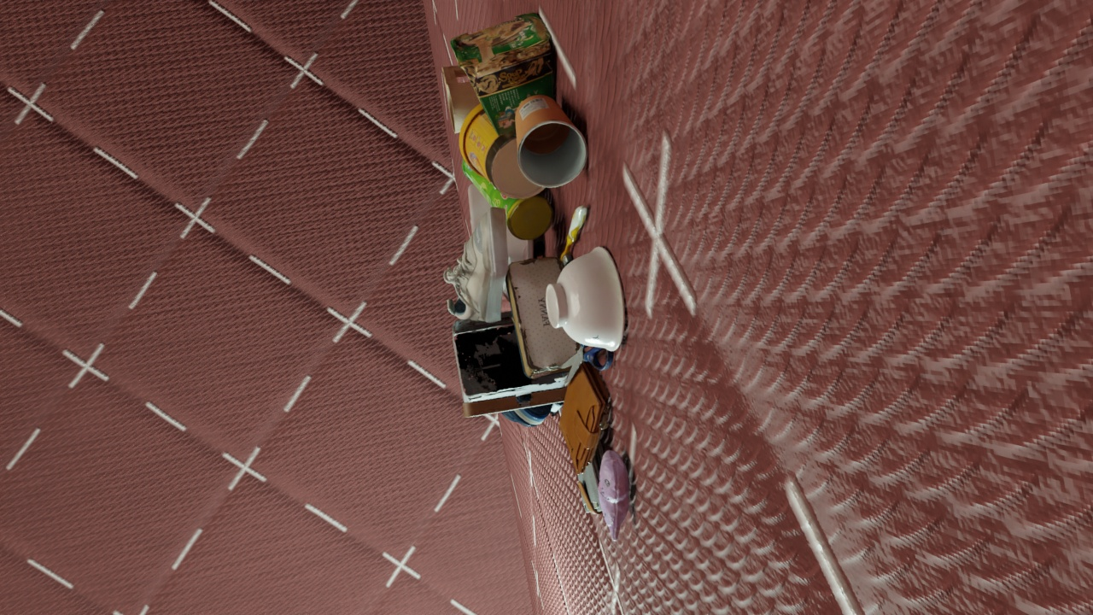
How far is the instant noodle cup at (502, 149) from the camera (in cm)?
108.1
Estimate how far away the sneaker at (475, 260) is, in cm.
113.5
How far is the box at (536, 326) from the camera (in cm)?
113.3
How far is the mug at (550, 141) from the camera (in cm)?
91.4
